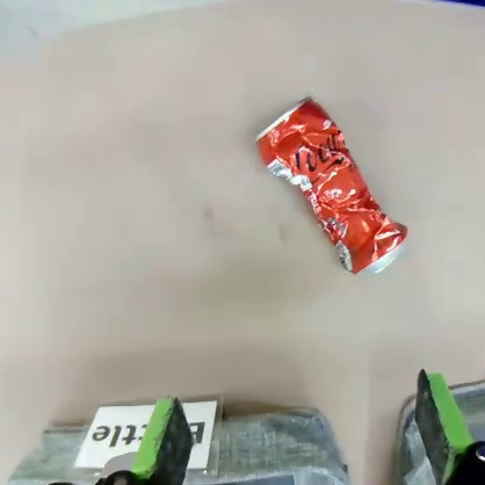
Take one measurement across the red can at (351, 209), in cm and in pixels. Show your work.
Physical size ≈ 12.2 cm
Edge pixels: (279, 117), (391, 261)
Size in the image = √((391 − 279)² + (261 − 117)²) = 182 px
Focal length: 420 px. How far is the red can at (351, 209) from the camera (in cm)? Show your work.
Depth = focal length × physical size ÷ size in the image = 420 × 12.2 ÷ 182 = 28.2 cm
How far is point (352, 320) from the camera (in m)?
0.33
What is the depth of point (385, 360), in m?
0.34
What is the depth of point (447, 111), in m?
0.30
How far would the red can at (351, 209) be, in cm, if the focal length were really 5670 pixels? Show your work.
Depth = focal length × physical size ÷ size in the image = 5670 × 12.2 ÷ 182 = 380.1 cm
